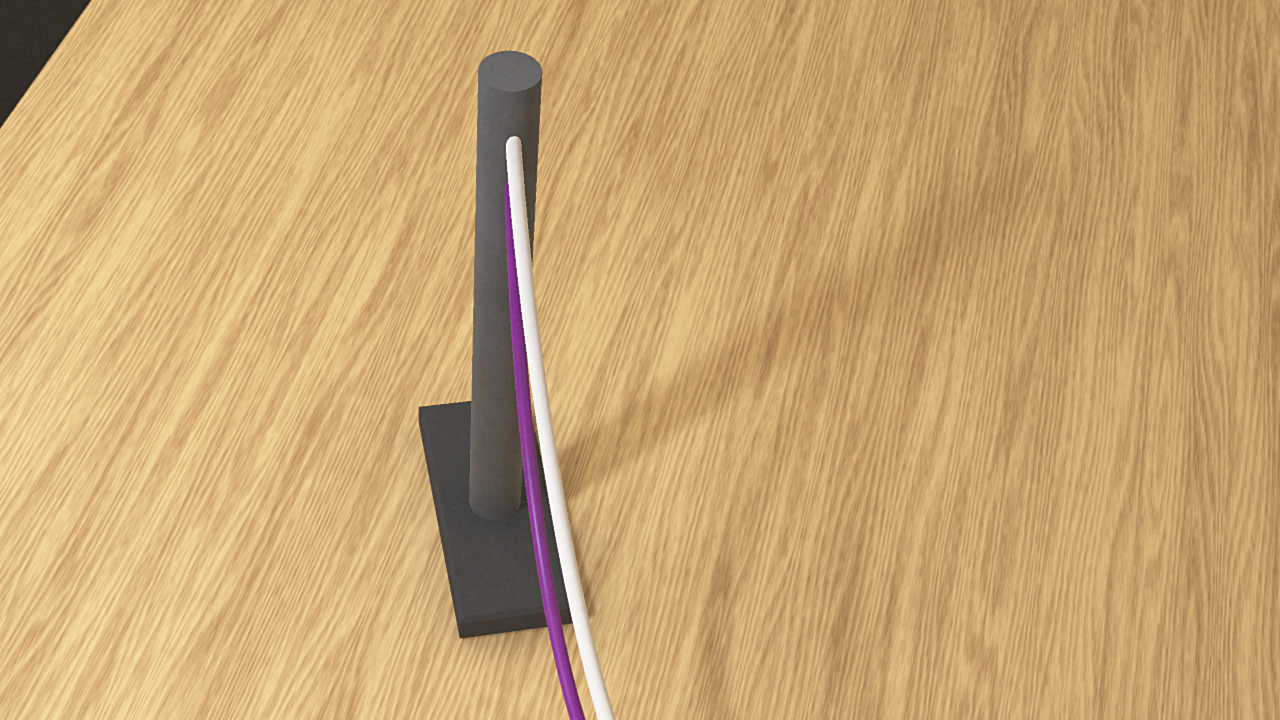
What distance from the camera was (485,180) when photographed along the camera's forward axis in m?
0.73

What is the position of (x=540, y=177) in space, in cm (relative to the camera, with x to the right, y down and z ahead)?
(-5.2, -9.6, 105.0)

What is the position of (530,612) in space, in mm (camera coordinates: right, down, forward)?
(-46, 107, 845)

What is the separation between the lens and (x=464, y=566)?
85.7 centimetres

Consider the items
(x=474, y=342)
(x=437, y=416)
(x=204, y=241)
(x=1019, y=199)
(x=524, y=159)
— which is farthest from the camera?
(x=1019, y=199)

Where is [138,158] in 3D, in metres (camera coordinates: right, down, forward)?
(-0.260, -0.105, 1.037)

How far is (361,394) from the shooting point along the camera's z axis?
0.94 metres

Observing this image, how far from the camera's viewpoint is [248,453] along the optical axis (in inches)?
35.79

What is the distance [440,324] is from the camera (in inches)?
38.30

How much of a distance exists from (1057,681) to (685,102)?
1.318 ft

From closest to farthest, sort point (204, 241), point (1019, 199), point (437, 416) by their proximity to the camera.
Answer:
1. point (437, 416)
2. point (204, 241)
3. point (1019, 199)

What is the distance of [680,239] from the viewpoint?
102.6 centimetres

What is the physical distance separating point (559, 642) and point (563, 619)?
11.5 cm

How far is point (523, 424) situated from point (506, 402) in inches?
2.38

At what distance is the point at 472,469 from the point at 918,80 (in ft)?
1.35

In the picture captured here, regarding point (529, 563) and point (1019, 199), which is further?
point (1019, 199)

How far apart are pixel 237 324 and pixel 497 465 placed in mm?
187

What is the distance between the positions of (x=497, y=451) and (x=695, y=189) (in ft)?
0.87

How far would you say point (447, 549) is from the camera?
86.4cm

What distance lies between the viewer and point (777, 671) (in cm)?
85.0

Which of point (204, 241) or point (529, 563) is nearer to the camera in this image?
point (529, 563)

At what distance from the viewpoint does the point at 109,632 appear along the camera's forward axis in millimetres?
838
